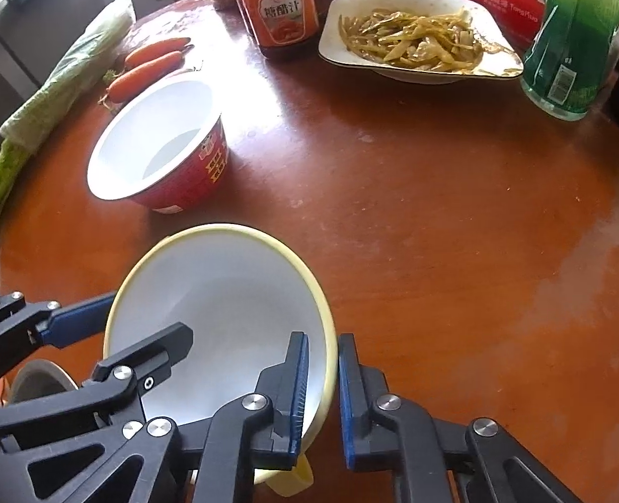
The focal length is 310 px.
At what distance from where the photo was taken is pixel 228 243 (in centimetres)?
13.9

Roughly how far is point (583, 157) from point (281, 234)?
23.6cm

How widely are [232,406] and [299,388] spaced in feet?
0.068

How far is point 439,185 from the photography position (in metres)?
0.175

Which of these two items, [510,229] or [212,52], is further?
[212,52]

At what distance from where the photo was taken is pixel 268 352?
0.482ft

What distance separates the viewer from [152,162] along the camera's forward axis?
0.223 metres

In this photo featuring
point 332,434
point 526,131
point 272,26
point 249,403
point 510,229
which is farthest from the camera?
point 272,26

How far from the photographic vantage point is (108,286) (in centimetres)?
19.5

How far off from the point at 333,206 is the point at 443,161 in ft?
0.256

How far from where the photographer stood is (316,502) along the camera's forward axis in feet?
0.396

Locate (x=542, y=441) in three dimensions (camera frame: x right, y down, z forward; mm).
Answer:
(123, 101, 106)

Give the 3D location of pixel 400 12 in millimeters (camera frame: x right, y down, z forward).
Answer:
(82, -229, 223)

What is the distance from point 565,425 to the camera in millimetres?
105

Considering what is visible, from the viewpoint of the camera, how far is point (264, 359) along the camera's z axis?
147mm

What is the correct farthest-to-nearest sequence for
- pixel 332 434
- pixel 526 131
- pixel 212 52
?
pixel 212 52 > pixel 526 131 > pixel 332 434

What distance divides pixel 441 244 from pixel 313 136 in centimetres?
11.3

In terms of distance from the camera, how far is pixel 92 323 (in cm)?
12.4

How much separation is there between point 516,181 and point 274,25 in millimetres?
226

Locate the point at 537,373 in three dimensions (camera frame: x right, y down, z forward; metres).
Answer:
(0.120, 0.064, 0.122)

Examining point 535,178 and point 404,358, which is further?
point 535,178

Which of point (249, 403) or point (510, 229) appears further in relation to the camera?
point (510, 229)

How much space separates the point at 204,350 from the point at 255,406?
90 millimetres
